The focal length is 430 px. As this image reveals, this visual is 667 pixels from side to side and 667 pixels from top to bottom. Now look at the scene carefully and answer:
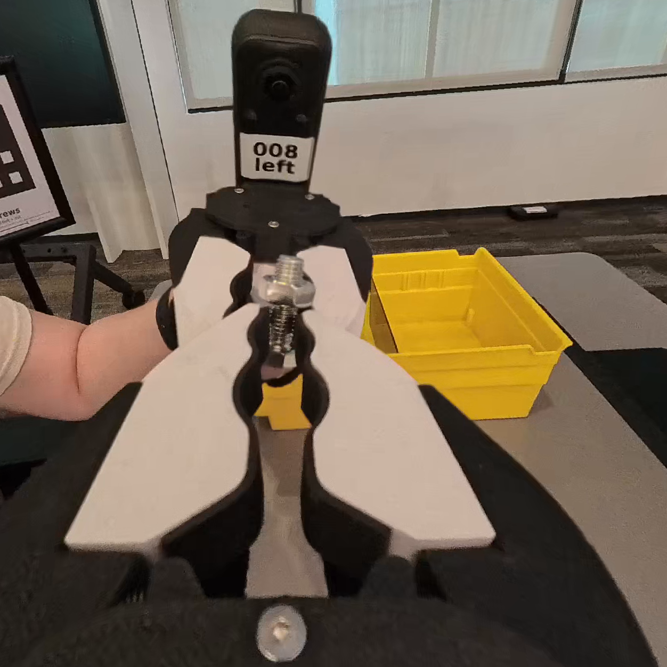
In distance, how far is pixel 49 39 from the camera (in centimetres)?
108.9

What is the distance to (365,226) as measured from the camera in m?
2.90

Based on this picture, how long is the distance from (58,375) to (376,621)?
42.5cm

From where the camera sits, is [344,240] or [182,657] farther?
[344,240]

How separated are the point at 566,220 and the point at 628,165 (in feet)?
1.75

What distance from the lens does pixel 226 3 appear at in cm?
231.7

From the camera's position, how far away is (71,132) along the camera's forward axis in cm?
222.0

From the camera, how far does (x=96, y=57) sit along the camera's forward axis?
1124mm

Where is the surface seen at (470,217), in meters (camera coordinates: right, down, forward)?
(0.892, -0.784, 2.998)

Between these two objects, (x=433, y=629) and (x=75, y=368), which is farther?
(x=75, y=368)

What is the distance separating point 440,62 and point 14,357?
2.90 metres

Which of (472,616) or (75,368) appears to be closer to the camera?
(472,616)

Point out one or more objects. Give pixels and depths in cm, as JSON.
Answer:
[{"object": "nut", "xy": [283, 292], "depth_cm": 13.2}, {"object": "yellow bin", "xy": [457, 336], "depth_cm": 58.8}]

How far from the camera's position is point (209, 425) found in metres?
0.08

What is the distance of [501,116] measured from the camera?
2.72 m

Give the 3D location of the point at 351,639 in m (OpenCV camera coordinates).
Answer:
(0.002, 0.035, 0.050)

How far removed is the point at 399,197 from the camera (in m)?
2.92

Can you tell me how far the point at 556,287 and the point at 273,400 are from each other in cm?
50.0
